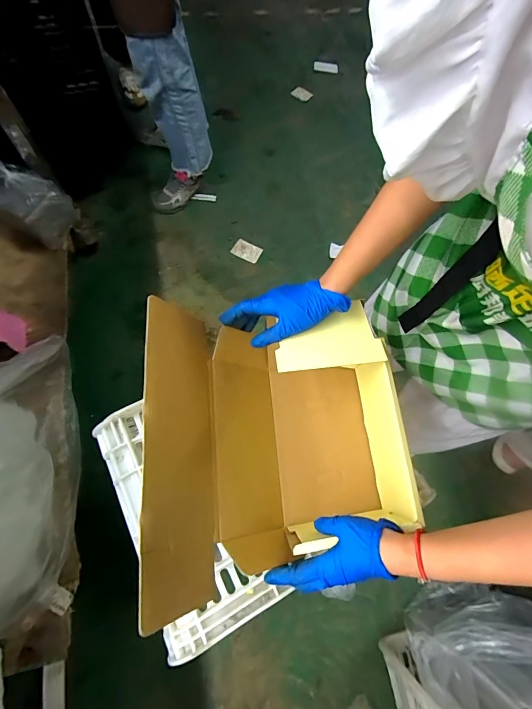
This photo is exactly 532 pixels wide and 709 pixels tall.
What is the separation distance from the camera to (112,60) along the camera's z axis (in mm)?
1601

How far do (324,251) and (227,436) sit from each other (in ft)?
3.367

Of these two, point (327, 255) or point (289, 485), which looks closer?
point (289, 485)

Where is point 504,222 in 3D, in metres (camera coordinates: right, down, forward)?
(0.175, -0.096, 0.253)

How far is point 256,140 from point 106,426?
147.2 cm

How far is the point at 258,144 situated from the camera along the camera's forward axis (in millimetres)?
1518

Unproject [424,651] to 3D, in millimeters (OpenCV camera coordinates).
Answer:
(342, 639, 745)

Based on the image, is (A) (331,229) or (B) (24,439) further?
(A) (331,229)

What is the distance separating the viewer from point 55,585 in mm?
713

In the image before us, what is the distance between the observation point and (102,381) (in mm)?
1133

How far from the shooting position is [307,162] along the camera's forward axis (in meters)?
1.499

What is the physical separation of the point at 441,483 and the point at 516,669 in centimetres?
49.5

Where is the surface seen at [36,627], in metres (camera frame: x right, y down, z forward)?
(-0.451, 0.537, 0.679)

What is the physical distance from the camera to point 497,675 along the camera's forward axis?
0.645m

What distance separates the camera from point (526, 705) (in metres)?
0.597

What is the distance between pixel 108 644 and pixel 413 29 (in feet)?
4.326

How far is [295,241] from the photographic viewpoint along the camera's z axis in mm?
1351

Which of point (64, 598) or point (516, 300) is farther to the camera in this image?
point (64, 598)

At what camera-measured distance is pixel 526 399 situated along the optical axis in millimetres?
486

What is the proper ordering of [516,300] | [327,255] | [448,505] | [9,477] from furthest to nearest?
[327,255], [448,505], [9,477], [516,300]

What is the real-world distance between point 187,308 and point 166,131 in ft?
1.935

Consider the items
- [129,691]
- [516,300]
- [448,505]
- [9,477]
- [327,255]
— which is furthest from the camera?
[327,255]

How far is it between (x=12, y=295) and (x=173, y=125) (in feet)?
2.410
